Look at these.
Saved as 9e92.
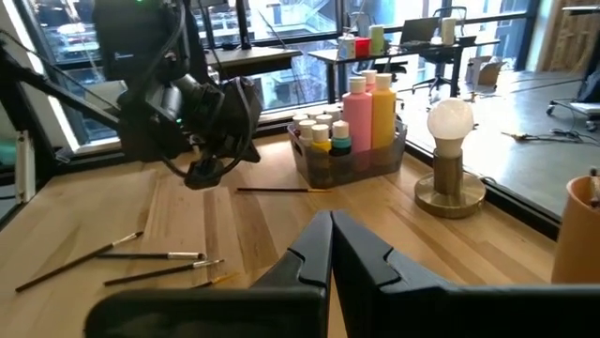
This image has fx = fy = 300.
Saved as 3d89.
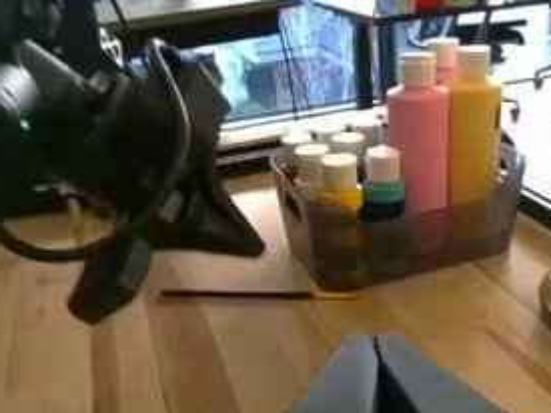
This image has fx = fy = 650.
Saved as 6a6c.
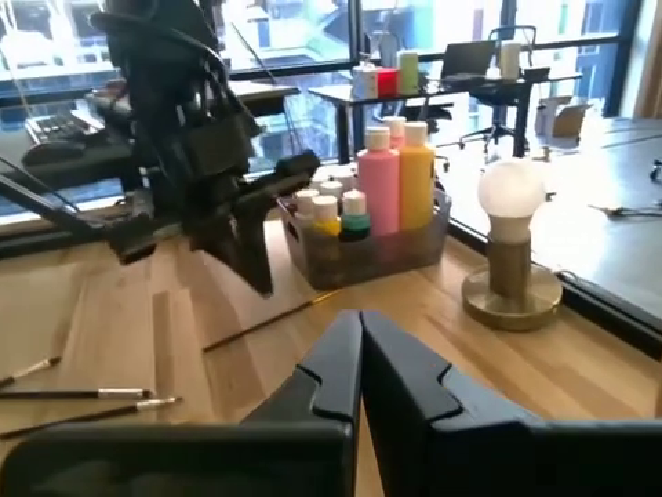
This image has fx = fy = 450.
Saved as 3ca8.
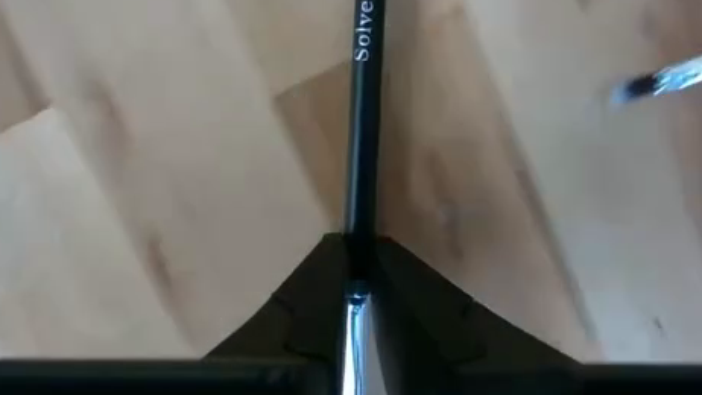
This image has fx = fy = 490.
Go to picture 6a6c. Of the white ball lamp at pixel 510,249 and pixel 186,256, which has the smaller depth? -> the white ball lamp at pixel 510,249
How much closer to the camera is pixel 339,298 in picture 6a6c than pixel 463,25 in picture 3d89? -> 2638 mm
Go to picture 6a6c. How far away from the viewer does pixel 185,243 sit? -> approx. 668 mm
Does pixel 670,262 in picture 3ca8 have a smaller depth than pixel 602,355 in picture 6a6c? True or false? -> true
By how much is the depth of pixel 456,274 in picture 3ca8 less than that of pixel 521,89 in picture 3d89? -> 3521 mm
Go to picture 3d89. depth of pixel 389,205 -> approx. 502 mm
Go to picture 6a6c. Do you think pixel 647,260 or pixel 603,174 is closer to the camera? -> pixel 647,260
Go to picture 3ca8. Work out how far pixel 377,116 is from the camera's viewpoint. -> approx. 95 mm
